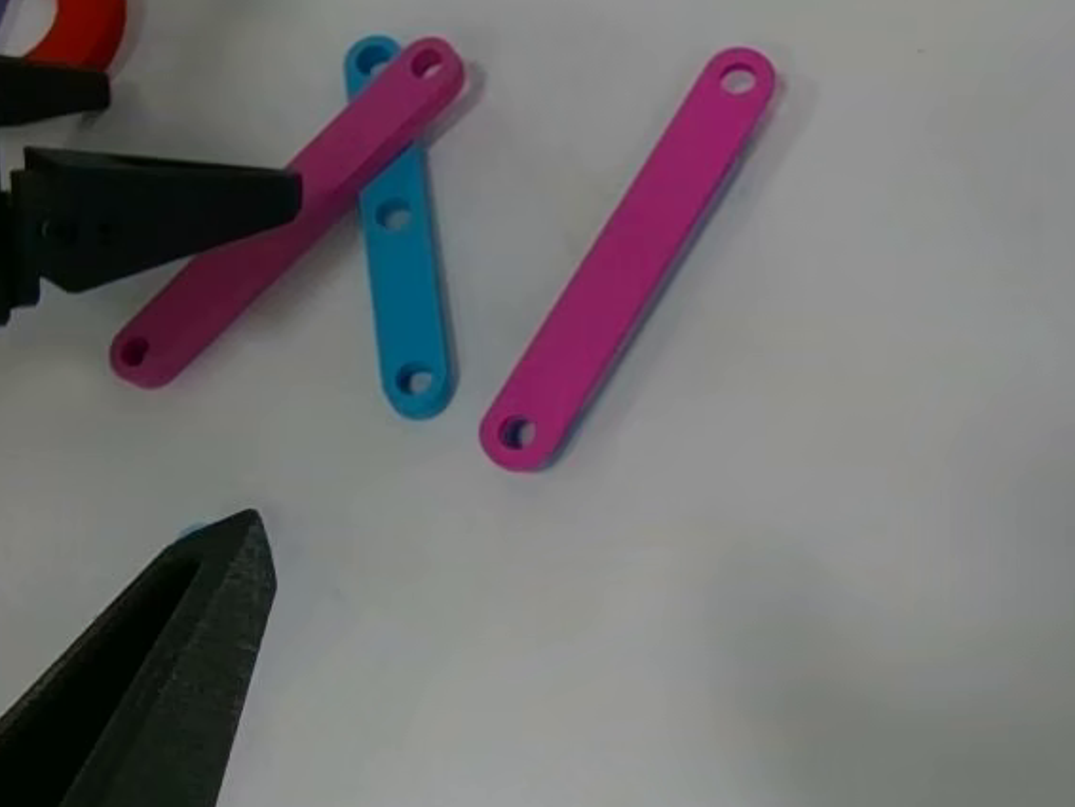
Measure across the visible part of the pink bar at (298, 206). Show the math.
Actual span ≈ 12.8 cm
Opposite edges: (125, 379), (454, 53)
Apparent span = √((454 − 125)² + (379 − 53)²) = 463 px
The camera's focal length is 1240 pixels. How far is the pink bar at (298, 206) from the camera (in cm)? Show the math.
Depth = focal length × actual span / apparent span = 1240 × 12.8 / 463 = 34.3 cm
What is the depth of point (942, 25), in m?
0.335
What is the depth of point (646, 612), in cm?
30.5
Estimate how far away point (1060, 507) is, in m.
0.297
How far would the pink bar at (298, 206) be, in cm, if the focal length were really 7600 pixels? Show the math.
Depth = focal length × actual span / apparent span = 7600 × 12.8 / 463 = 210.1 cm
